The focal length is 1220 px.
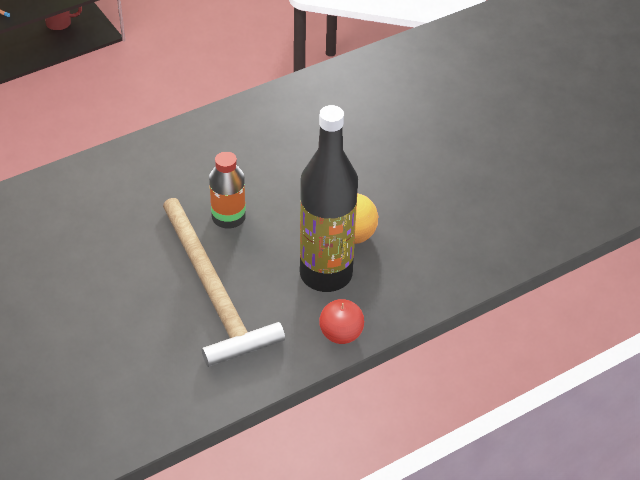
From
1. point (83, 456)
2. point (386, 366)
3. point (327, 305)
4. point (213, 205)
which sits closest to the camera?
point (83, 456)

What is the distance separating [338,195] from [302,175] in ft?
0.192

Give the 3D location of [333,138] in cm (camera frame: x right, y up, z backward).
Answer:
(1.7, 12.8, -153.0)

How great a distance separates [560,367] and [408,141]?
0.899 metres

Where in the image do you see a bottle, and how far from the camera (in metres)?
(227, 192), 1.738 metres

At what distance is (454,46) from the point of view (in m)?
2.094

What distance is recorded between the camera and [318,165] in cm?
156.4

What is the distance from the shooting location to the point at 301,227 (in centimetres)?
165.4

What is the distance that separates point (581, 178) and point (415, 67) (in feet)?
1.173

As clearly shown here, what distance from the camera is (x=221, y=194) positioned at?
1742 millimetres

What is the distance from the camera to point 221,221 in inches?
70.25

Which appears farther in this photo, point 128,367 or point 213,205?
point 213,205

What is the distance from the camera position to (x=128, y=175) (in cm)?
186.5

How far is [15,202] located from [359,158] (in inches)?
20.82

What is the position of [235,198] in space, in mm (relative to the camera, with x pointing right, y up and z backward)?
(-122, 60, -1752)

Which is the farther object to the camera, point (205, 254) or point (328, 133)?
point (205, 254)

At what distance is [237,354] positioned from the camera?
63.73 inches

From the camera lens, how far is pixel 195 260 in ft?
5.642
